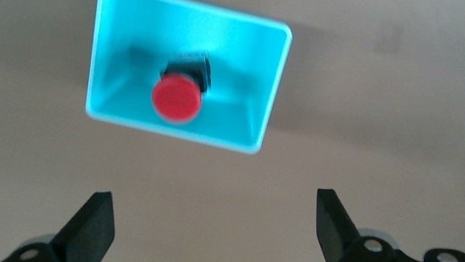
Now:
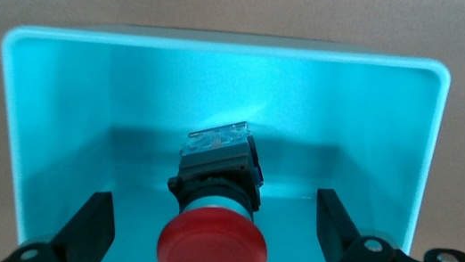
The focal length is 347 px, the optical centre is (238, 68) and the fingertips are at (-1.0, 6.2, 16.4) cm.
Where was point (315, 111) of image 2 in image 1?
[245, 53]
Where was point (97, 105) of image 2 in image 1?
[126, 29]
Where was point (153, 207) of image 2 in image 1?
[148, 92]
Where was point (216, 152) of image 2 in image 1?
[188, 61]
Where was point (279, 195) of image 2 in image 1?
[220, 100]
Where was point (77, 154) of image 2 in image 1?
[113, 56]
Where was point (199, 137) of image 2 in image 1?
[179, 56]
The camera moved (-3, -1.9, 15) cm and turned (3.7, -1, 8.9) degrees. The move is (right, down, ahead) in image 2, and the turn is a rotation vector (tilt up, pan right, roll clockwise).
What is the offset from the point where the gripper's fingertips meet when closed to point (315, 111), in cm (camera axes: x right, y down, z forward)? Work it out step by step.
In image 1: (245, 53)
Lens distortion: small
Corrected for the turn = (245, 53) rotated by (-3.7, 1, -8.9) degrees = (250, 74)
Parallax in x = 250 - 315 = -65 px
Pixels from centre = 250 - 238 = 12 px
Depth = (focal length × move right - pixels from centre × move ahead) / parallax = (347 × (-3) - 12 × 15) / (-65) = (-1041 - 180) / (-65) = -1221 / (-65) = 18.8 cm
Right of the camera = (x - centre x) × depth / focal length = (315 - 238) × 18.8 / 347 = 4.2 cm
Down from the camera = (y - centre y) × depth / focal length = (111 - 68) × 18.8 / 347 = 2.3 cm
Offset = (right, down, depth) - fingertips = (4.2, 2.3, 18.8) - (-1.0, 6.2, 16.4) = (5.2, -3.9, 2.4) cm
Between the fingers? no
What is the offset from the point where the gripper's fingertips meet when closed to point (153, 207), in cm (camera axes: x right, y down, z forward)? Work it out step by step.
In image 1: (148, 92)
Lens distortion: small
Corrected for the turn = (148, 92) rotated by (-3.7, 1, -8.9) degrees = (160, 128)
Parallax in y = 128 - 207 = -79 px
Pixels from centre = 128 - 68 = 60 px
Depth = (focal length × move down - pixels from centre × move ahead) / parallax = (347 × (-1.9) - 60 × 15) / (-79) = (-659.3 - 900) / (-79) = -1559.3 / (-79) = 19.7 cm
Right of the camera = (x - centre x) × depth / focal length = (153 - 238) × 19.7 / 347 = -4.8 cm
Down from the camera = (y - centre y) × depth / focal length = (207 - 68) × 19.7 / 347 = 7.9 cm
Offset = (right, down, depth) - fingertips = (-4.8, 7.9, 19.7) - (-1.0, 6.2, 16.4) = (-3.8, 1.7, 3.3) cm
Between the fingers? no
